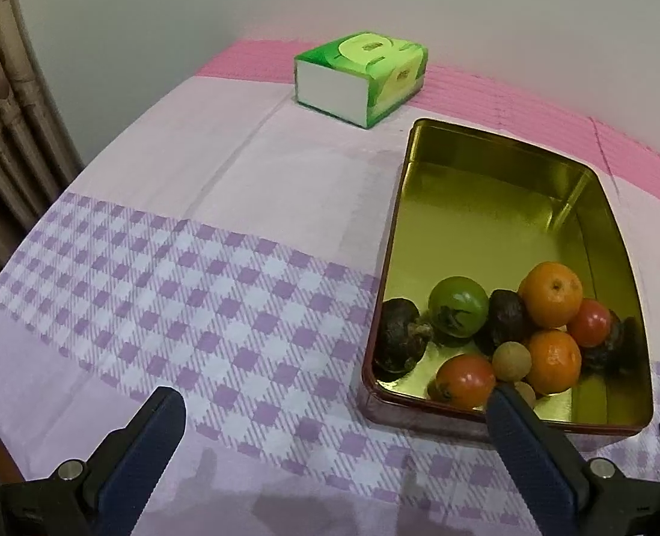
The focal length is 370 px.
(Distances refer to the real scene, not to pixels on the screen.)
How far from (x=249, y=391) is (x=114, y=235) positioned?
0.596ft

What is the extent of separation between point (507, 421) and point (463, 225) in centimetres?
21.4

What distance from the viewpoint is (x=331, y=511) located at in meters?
0.165

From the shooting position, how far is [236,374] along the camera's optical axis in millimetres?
209

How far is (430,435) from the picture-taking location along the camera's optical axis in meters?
0.189

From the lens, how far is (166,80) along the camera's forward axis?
0.640 m

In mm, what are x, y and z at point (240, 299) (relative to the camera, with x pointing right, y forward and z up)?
(-59, 237, -20)

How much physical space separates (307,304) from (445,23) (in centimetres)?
44.5

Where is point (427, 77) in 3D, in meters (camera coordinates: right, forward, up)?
(0.131, 0.450, 0.262)

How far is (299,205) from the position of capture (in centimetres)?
29.1

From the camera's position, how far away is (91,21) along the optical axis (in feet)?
1.783

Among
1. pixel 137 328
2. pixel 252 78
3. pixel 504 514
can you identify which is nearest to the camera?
pixel 504 514

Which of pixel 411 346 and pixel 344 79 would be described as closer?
pixel 411 346

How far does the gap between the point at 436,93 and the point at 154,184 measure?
13.67 inches

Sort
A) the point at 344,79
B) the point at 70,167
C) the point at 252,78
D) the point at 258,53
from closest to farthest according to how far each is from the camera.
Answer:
the point at 344,79
the point at 252,78
the point at 258,53
the point at 70,167

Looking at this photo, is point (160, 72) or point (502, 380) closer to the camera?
point (502, 380)

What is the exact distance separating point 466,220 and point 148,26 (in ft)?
2.229

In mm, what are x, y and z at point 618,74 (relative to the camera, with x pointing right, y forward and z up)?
(409, 356, 284)

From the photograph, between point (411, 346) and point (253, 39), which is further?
point (253, 39)

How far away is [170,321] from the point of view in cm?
22.8

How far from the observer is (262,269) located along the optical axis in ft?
0.825

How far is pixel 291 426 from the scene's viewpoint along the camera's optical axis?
0.192 m

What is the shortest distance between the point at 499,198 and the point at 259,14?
472mm
